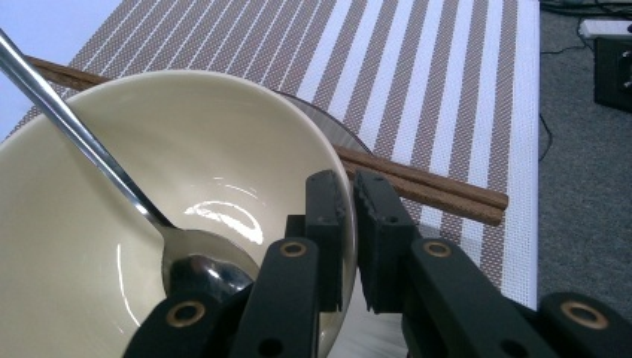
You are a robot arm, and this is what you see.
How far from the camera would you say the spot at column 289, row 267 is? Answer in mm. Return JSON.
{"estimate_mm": 65}
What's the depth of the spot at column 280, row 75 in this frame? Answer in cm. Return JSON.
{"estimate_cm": 21.4}
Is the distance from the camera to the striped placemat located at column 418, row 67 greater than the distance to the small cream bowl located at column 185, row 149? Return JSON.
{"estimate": true}
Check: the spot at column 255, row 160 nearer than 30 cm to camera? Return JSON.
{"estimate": true}
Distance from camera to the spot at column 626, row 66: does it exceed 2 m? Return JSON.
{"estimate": false}
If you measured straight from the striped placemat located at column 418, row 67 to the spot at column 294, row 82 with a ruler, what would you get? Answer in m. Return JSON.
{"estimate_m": 0.085}
